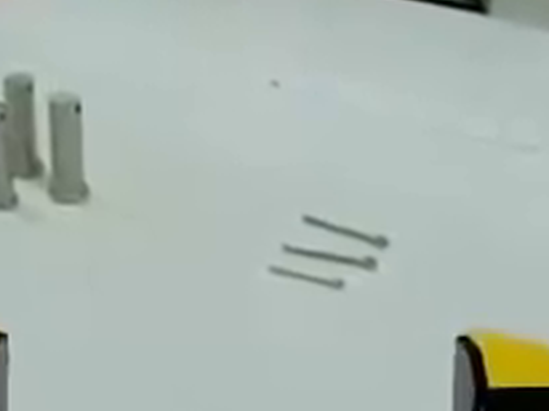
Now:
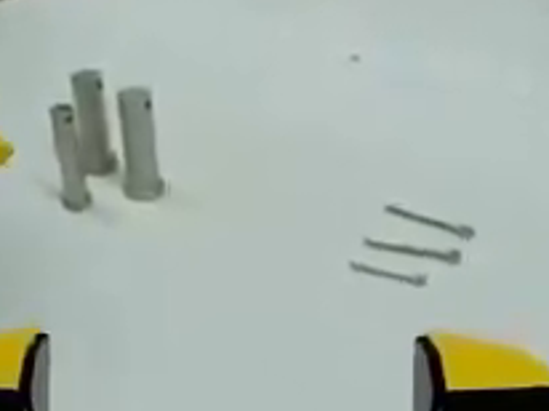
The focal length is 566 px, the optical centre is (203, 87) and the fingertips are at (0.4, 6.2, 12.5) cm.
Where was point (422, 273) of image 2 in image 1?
[340, 277]
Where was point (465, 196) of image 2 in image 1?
[381, 209]
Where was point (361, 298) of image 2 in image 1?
[283, 301]
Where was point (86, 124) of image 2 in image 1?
[16, 126]
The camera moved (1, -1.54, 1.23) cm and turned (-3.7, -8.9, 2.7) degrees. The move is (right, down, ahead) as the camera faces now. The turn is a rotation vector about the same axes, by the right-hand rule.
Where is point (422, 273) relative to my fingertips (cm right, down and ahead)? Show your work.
Match in image 1: (340, 277)
Lens distortion: too large to triangulate
Depth ≈ 25.9 cm
Right of the camera ≈ 11.0 cm
Down from the camera ≈ 9.3 cm
From the fingertips = (right, down, depth) - fingertips = (11.0, 9.3, 25.9) - (0.4, 6.2, 12.5) = (10.6, 3.1, 13.4) cm
Between the fingers? no
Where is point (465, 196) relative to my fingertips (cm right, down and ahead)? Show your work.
Match in image 1: (381, 209)
Lens distortion: too large to triangulate
Depth ≈ 31.4 cm
Right of the camera ≈ 15.9 cm
Down from the camera ≈ 6.6 cm
From the fingertips = (right, down, depth) - fingertips = (15.9, 6.6, 31.4) - (0.4, 6.2, 12.5) = (15.5, 0.4, 18.9) cm
Between the fingers? no
